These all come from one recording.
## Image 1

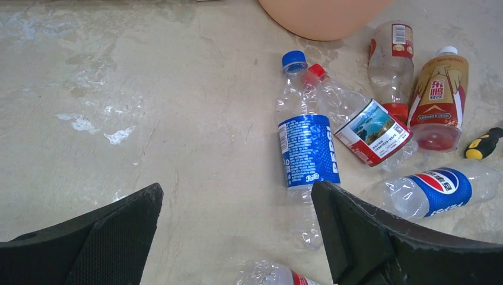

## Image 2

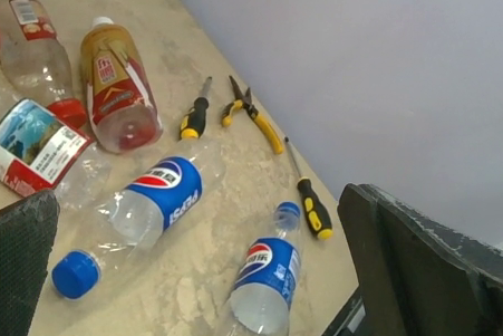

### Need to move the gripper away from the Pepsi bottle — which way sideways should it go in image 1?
left

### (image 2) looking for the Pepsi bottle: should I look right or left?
left

